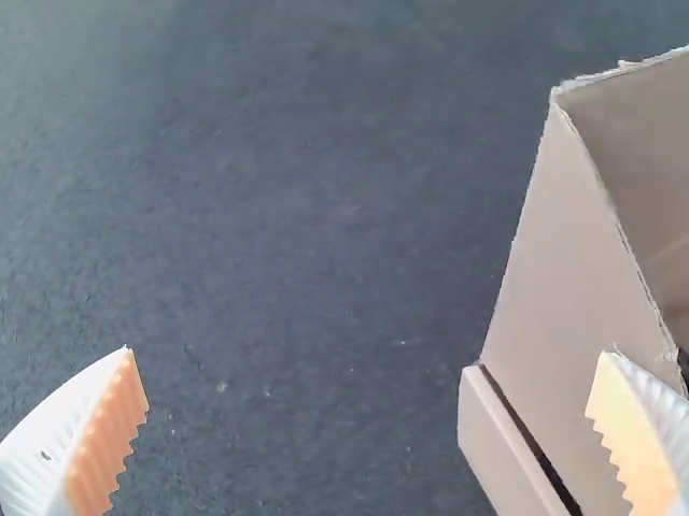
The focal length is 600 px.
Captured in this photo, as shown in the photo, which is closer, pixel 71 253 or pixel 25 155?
pixel 71 253

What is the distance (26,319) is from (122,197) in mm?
101

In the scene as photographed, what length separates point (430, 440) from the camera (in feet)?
0.910

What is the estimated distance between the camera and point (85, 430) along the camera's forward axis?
9.5 cm

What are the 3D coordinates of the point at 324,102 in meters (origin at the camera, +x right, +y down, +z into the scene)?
(-0.030, -0.106, 0.366)

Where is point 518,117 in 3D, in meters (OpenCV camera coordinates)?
(0.094, -0.097, 0.360)

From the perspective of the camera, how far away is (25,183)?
1.141 feet

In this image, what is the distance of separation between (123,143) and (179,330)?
0.472 feet

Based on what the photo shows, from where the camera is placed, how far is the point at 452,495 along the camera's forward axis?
265mm

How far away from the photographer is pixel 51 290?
31.3 centimetres

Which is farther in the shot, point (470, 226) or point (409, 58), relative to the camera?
point (409, 58)

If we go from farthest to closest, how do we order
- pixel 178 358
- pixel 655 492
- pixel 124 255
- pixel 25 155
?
pixel 25 155 → pixel 124 255 → pixel 178 358 → pixel 655 492

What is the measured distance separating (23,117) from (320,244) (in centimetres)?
27.4

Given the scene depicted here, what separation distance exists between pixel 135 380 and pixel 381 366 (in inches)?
7.23

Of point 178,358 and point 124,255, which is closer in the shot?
point 178,358

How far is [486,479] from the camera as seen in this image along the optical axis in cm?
25.2

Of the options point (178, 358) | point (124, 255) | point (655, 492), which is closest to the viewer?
point (655, 492)

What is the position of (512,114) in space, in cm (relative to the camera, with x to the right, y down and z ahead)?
(9.1, -9.9, 36.1)

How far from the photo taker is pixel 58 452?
8.8cm

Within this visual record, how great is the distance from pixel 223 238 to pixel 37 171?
0.164 metres

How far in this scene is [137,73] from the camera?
386mm

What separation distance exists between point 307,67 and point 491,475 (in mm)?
283

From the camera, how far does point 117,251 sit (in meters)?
0.323
